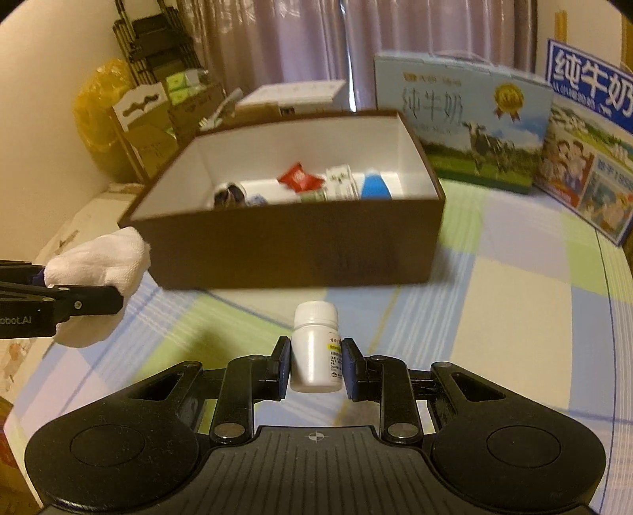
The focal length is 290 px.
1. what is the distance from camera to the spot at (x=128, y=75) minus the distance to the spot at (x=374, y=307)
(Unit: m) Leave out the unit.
0.725
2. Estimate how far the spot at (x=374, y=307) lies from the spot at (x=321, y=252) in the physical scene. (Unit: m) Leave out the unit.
0.083
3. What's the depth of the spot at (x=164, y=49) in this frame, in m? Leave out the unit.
1.228
